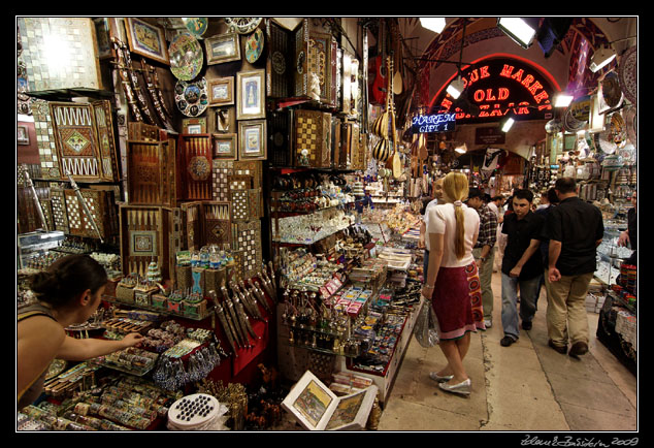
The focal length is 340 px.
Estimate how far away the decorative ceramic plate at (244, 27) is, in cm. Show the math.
Edges: (225, 21), (262, 21)
Actual size ≈ 29.4 cm
Size in the image = 262 − 225 = 37 px
Depth = focal length × actual size / size in the image = 340 × 29.4 / 37 = 270.2 cm
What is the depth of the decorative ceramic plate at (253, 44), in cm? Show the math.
Edges: (257, 28), (254, 64)
Actual size ≈ 28.4 cm
Size in the image = √((257 − 254)² + (64 − 28)²) = 36 px
Depth = focal length × actual size / size in the image = 340 × 28.4 / 36 = 268.2 cm
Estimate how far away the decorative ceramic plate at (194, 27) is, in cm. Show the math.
Edges: (181, 20), (208, 20)
Actual size ≈ 21.9 cm
Size in the image = 208 − 181 = 27 px
Depth = focal length × actual size / size in the image = 340 × 21.9 / 27 = 275.8 cm
